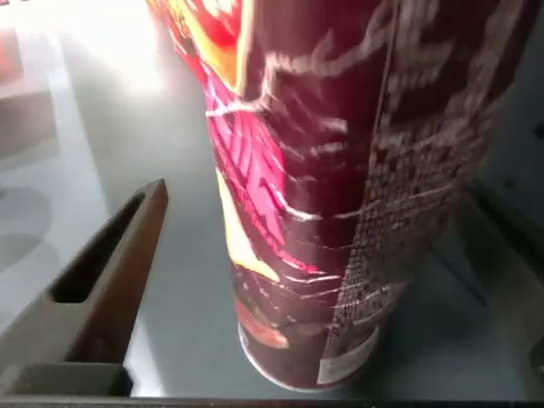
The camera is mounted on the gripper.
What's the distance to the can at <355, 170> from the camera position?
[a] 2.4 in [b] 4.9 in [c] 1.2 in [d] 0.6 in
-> [a]
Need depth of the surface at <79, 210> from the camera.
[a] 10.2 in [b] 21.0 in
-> [a]
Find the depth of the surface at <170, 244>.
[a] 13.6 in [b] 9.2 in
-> [b]
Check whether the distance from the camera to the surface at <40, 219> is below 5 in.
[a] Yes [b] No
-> [b]
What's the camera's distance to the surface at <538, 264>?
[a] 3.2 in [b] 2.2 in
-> [a]
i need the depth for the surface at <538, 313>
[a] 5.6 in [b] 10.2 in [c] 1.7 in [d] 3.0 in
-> [d]
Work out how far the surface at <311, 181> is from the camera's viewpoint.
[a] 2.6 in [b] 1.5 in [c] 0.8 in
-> [a]
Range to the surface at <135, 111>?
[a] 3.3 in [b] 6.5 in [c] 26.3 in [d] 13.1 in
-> [d]
